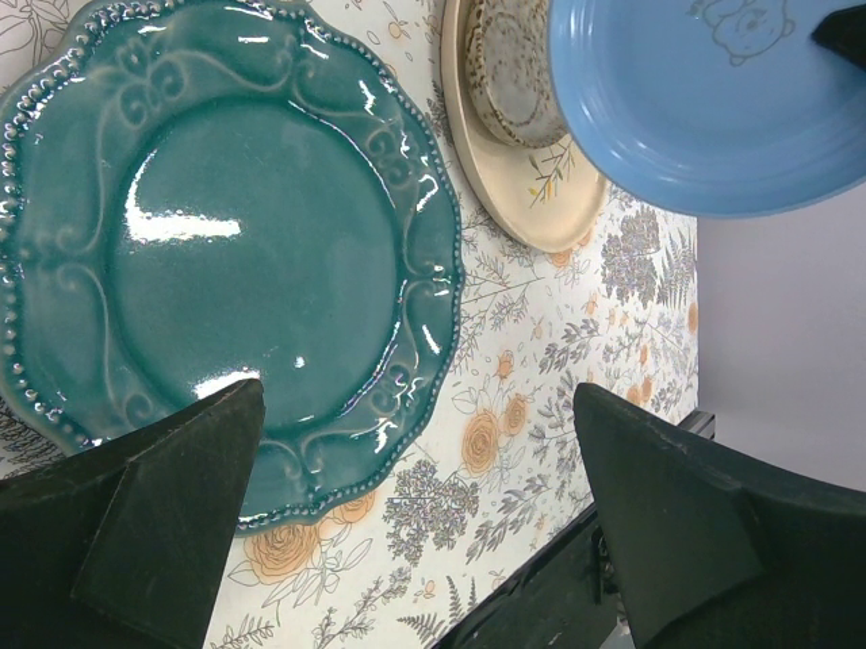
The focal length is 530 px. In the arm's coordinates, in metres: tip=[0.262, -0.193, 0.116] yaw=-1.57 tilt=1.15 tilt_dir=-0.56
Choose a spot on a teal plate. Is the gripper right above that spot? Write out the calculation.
Teal plate: pixel (230, 210)
Spot straight below the gripper: (241, 375)
Error right in the picture ≈ -0.008 m
Error up in the picture ≈ 0.063 m
Picture right, in the arm's axes = (cos(yaw), sin(yaw)) = (cos(-1.57), sin(-1.57)) = (0.001, -1.000)
Picture up, in the arm's axes = (-sin(yaw), cos(yaw)) = (1.000, 0.001)
Move = error right * picture right + error up * picture up = -0.008 * (0.001, -1.000) + 0.063 * (1.000, 0.001) = (0.063, 0.008) m
Goal = tip + move = (0.262, -0.193) + (0.063, 0.008) = (0.325, -0.185) m
Length of the move = sqrt(0.063^2 + 0.008^2) = 0.064 m
Lined up (within 0.02 m)? 0.064 >= 0.02, so no
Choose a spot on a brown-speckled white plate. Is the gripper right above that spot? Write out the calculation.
Brown-speckled white plate: pixel (545, 192)
Spot straight below the gripper: (241, 375)
Error right in the picture ≈ 0.227 m
Error up in the picture ≈ 0.117 m
Picture right, in the arm's axes = (cos(yaw), sin(yaw)) = (cos(-1.57), sin(-1.57)) = (0.001, -1.000)
Picture up, in the arm's axes = (-sin(yaw), cos(yaw)) = (1.000, 0.001)
Move = error right * picture right + error up * picture up = 0.227 * (0.001, -1.000) + 0.117 * (1.000, 0.001) = (0.117, -0.227) m
Goal = tip + move = (0.262, -0.193) + (0.117, -0.227) = (0.379, -0.420) m
Length of the move = sqrt(0.117^2 + (-0.227)^2) = 0.255 m
Lined up (within 0.02 m)? 0.255 >= 0.02, so no
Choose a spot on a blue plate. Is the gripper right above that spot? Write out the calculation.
Blue plate: pixel (708, 104)
Spot straight below the gripper: (241, 375)
Error right in the picture ≈ 0.200 m
Error up in the picture ≈ 0.141 m
Picture right, in the arm's axes = (cos(yaw), sin(yaw)) = (cos(-1.57), sin(-1.57)) = (0.001, -1.000)
Picture up, in the arm's axes = (-sin(yaw), cos(yaw)) = (1.000, 0.001)
Move = error right * picture right + error up * picture up = 0.200 * (0.001, -1.000) + 0.141 * (1.000, 0.001) = (0.141, -0.200) m
Goal = tip + move = (0.262, -0.193) + (0.141, -0.200) = (0.403, -0.393) m
Length of the move = sqrt(0.141^2 + (-0.200)^2) = 0.245 m
Lined up (within 0.02 m)? 0.245 >= 0.02, so no
